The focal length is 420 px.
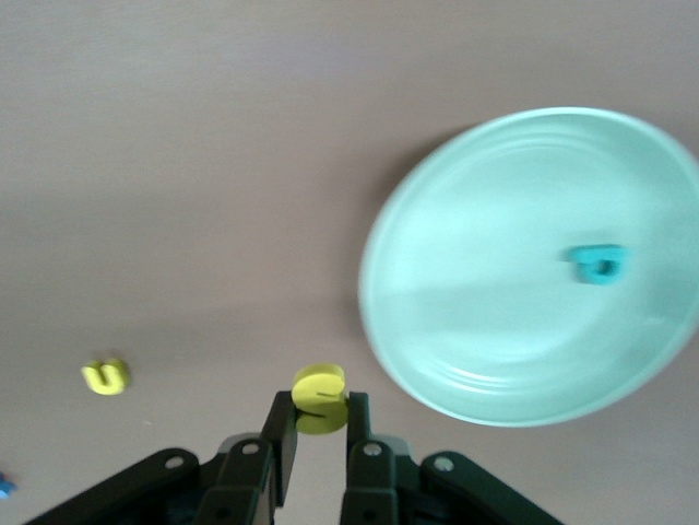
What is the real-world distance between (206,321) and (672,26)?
310 mm

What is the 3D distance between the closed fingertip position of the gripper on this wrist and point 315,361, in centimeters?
12.8

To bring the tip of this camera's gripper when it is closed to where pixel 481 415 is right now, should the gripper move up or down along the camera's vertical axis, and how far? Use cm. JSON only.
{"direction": "down", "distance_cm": 4.1}

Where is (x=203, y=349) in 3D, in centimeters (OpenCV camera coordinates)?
(-10.1, 5.8, 28.8)

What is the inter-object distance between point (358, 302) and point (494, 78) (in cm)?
15.1

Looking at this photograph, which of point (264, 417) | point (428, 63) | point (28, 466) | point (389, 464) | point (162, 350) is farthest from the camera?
point (28, 466)

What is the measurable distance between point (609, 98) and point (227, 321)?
26.1 centimetres

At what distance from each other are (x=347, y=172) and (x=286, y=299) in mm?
90

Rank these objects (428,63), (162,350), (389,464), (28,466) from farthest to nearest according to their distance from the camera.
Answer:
(28,466)
(162,350)
(428,63)
(389,464)

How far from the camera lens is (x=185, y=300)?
0.899ft

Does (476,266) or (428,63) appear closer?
(428,63)

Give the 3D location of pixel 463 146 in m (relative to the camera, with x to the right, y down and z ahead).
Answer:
(0.057, -0.060, 0.215)

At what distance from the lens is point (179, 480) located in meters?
0.10

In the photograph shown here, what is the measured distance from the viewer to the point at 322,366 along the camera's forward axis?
0.491 ft

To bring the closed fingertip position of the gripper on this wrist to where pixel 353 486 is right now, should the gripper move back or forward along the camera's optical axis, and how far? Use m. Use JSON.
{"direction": "back", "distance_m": 0.061}

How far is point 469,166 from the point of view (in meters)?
0.23

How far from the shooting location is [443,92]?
0.740 ft

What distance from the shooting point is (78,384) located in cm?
30.1

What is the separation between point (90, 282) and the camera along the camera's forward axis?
27.0cm

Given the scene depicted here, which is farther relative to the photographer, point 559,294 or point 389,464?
point 559,294

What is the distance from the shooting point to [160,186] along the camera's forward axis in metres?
0.25

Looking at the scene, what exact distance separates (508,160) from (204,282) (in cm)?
19.7

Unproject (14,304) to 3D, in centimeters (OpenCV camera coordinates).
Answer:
(-22.3, 2.7, 27.7)

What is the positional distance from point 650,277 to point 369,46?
0.21 meters

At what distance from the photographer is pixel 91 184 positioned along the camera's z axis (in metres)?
0.25

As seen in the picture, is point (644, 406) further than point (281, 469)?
Yes

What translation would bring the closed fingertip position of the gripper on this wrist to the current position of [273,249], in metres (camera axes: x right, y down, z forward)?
(-0.037, -0.069, 0.096)
